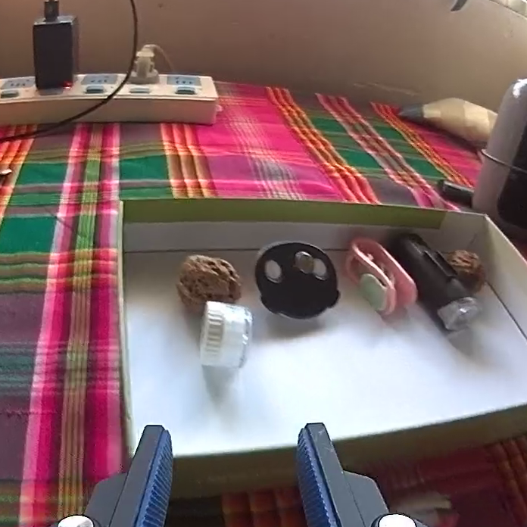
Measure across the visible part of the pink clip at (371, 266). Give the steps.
Actual size: about 4.8 cm
Endpoints: (352, 242), (404, 307)
Size in pixels = sqrt((404 - 352)^2 + (307 - 242)^2) = 83 px
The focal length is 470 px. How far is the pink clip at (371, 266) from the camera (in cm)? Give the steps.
Distance from the camera = focal length * actual size / size in pixels = 470 * 4.8 / 83 = 27.2 cm
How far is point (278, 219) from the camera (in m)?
0.258
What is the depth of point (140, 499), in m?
0.087
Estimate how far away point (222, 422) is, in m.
0.189
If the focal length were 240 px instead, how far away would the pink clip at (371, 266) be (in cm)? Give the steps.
Distance from the camera = focal length * actual size / size in pixels = 240 * 4.8 / 83 = 13.9 cm
